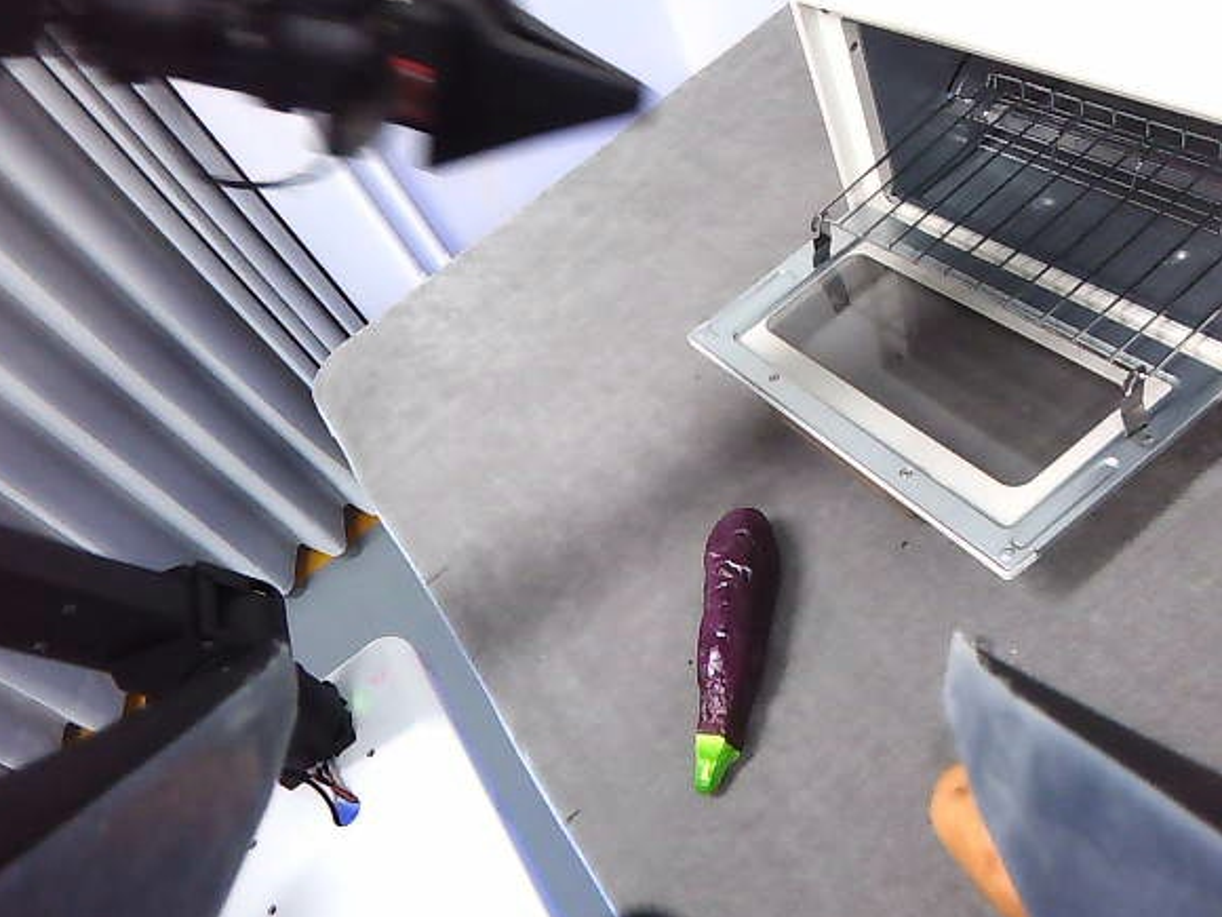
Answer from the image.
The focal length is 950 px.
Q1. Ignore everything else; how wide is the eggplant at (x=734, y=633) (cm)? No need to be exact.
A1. About 4 centimeters.

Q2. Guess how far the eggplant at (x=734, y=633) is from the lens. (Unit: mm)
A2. About 529 millimeters.

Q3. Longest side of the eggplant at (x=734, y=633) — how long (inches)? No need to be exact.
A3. About 6 inches.

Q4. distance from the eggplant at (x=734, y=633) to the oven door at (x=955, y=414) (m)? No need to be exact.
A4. About 0.20 meters.

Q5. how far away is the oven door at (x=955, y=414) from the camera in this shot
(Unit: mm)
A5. About 594 millimeters.

